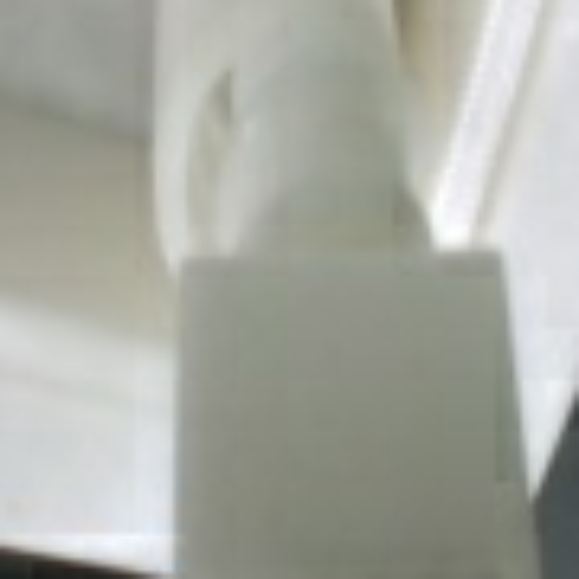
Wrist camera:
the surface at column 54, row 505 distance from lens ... 0.15m
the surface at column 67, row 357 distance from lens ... 0.14m
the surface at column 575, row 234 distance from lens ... 0.13m
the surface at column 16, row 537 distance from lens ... 0.15m
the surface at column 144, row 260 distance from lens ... 0.14m
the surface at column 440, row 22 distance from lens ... 0.13m
